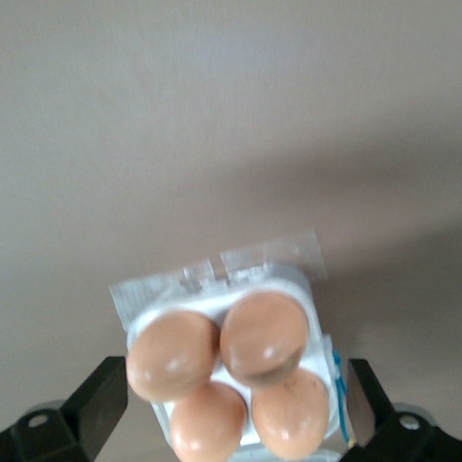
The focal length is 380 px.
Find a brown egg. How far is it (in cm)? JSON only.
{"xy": [172, 355], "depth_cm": 15.9}
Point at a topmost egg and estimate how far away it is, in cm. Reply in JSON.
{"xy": [264, 337], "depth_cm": 15.6}
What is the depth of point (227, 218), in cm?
21.6
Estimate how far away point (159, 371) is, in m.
0.157
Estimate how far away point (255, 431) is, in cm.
19.1
